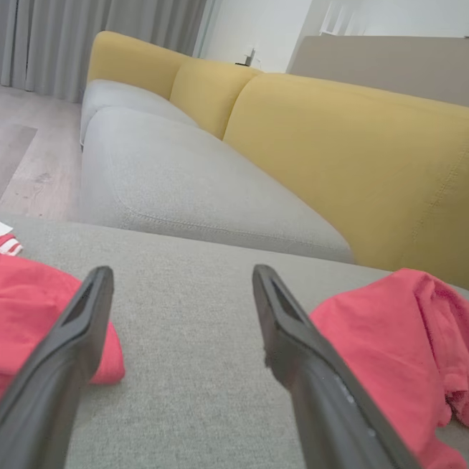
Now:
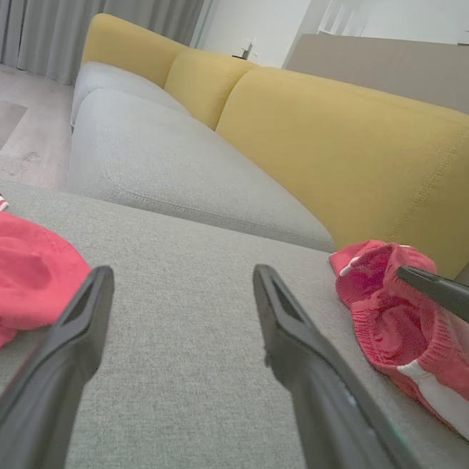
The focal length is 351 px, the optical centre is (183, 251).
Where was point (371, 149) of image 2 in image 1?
[382, 152]
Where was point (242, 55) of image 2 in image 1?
[245, 62]
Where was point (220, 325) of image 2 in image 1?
[239, 360]
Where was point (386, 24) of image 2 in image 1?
[390, 21]
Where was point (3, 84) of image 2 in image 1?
[12, 107]
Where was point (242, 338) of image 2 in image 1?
[261, 371]
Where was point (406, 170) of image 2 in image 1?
[421, 172]
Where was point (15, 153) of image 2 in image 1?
[27, 176]
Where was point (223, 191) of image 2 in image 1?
[234, 205]
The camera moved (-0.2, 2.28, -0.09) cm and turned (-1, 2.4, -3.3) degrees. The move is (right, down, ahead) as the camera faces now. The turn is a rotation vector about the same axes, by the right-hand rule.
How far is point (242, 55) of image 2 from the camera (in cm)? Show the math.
Match in image 1: (245, 62)
Lens distortion: small
Without the rotation = (245, 62) rotated by (1, -2.4, 3.3) degrees = (241, 59)
Parallax in y = 59 - 55 = 4 px, too small to triangulate
Depth by eye ≈ 224.7 cm
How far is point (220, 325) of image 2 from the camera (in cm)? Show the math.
Match in image 1: (239, 360)
Lens distortion: small
Without the rotation = (239, 360) rotated by (1, -2.4, 3.3) degrees = (218, 355)
Parallax in y = 355 - 325 = 30 px
Pixels from centre = 355 - 251 = 104 px
Depth = (focal length × move down - pixels from centre × move ahead) / parallax = (351 × 2.28 - 104 × (-0.09)) / 30 = (800.28 - (-9.36)) / 30 = 809.64 / 30 = 27.0 cm
